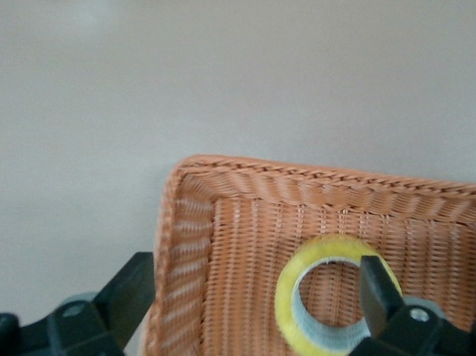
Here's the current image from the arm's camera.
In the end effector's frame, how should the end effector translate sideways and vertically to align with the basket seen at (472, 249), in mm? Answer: You'd move 201 millimeters to the right and 61 millimeters down.
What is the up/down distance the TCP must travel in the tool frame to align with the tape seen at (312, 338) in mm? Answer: Shift 129 millimeters down to line up.
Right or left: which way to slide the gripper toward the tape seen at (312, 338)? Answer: I'm going with right.
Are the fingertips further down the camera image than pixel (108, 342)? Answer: No.
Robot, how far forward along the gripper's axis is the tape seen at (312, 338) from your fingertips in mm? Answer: Roughly 142 millimeters.
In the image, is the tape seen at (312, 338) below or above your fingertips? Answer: The tape seen at (312, 338) appears below the fingertips in the image.
